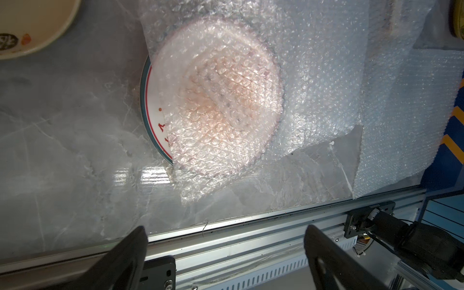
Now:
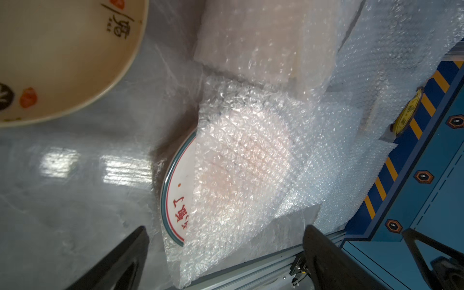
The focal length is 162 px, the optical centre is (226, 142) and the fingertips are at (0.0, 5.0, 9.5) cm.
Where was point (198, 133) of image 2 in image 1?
[151, 57]
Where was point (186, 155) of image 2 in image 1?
[152, 81]
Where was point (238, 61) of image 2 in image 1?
out of view
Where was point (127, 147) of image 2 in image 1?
[109, 81]
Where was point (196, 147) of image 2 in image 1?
[157, 72]
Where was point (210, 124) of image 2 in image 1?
[160, 45]
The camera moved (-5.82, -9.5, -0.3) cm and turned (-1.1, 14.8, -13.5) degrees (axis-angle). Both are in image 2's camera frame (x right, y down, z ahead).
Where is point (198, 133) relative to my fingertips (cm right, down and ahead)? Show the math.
Match in image 1: (151, 57)
Lens distortion: small
Corrected for the turn = (151, 57) rotated by (1.1, -14.8, 13.5) degrees = (119, 16)
Shift in y = 16 - 133 = -117 px
Pixels from centre = 16 - 142 = -126 px
Depth = (focal length * move down - pixels from centre * move ahead) / shift = (162 * (-9.5) - (-126) * (-0.3)) / (-117) = (-1539 - 37.8) / (-117) = -1576.8 / (-117) = 13.5 cm
Right of the camera = (x - centre x) * depth / focal length = (198 - 226) * 13.5 / 162 = -2.3 cm
Down from the camera = (y - centre y) * depth / focal length = (133 - 142) * 13.5 / 162 = -0.8 cm
Offset = (right, down, depth) - fingertips = (-2.3, -0.8, 13.5) - (0.0, 5.0, 9.5) = (-2.3, -5.8, 4.0) cm
If I closed now, would that point be between the fingertips? no
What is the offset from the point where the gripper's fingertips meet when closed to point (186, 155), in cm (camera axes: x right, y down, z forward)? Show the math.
Match in image 1: (152, 81)
Lens distortion: small
Corrected for the turn = (152, 81) rotated by (1.1, -14.8, 13.5) degrees = (114, 44)
Shift in y = 44 - 155 = -111 px
Pixels from centre = 44 - 142 = -98 px
Depth = (focal length * move down - pixels from centre * move ahead) / shift = (162 * (-9.5) - (-98) * (-0.3)) / (-111) = (-1539 - 29.4) / (-111) = -1568.4 / (-111) = 14.1 cm
Right of the camera = (x - centre x) * depth / focal length = (186 - 226) * 14.1 / 162 = -3.5 cm
Down from the camera = (y - centre y) * depth / focal length = (155 - 142) * 14.1 / 162 = 1.1 cm
Offset = (right, down, depth) - fingertips = (-3.5, 1.1, 14.1) - (0.0, 5.0, 9.5) = (-3.5, -3.9, 4.6) cm
If I closed now, would that point be between the fingertips? no
